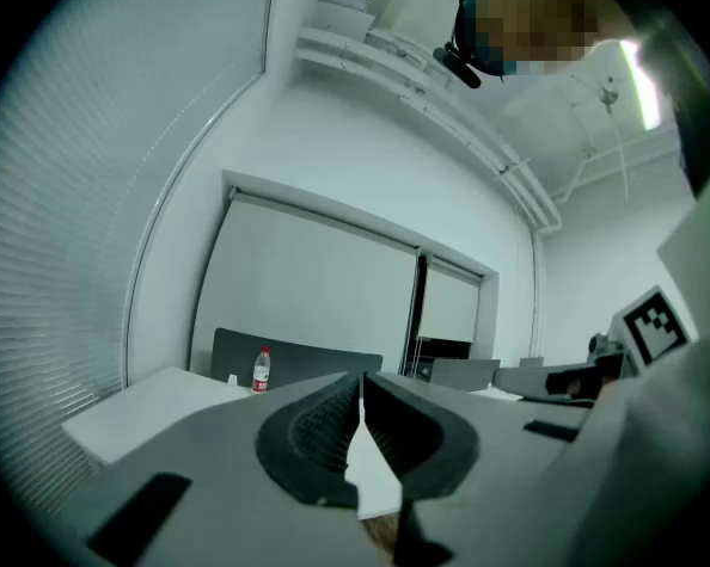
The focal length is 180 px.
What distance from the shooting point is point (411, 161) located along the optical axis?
45.46 inches

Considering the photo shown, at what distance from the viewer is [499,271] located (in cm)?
138.8

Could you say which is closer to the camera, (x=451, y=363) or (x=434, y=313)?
(x=451, y=363)

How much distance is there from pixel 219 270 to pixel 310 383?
102.0 cm

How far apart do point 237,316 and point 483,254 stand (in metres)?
1.820

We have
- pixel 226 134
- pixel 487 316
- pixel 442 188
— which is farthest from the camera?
pixel 487 316

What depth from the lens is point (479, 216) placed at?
1.376 meters

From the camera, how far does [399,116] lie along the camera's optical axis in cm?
114.1

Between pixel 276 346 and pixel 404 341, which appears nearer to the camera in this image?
pixel 276 346

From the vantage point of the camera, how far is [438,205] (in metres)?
1.186

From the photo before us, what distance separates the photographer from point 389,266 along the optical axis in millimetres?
1155

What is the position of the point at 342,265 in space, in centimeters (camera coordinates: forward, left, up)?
(105.0, 7.4, 10.6)

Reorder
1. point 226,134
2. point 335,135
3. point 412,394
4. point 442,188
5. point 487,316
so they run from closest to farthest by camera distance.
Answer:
point 412,394 < point 226,134 < point 335,135 < point 442,188 < point 487,316

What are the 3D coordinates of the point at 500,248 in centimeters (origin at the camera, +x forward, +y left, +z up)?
(144.3, -141.2, 33.4)

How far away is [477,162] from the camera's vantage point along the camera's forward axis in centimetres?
134.7

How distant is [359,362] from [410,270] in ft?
2.320

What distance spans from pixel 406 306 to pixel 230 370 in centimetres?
106.0

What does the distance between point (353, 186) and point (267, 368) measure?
40.39 inches

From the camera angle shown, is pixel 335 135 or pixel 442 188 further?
pixel 442 188

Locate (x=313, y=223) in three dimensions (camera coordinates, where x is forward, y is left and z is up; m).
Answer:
(1.016, 0.244, 0.354)

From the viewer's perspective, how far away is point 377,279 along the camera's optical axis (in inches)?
43.95

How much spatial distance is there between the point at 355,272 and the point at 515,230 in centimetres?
205.7

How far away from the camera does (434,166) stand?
123.9 cm
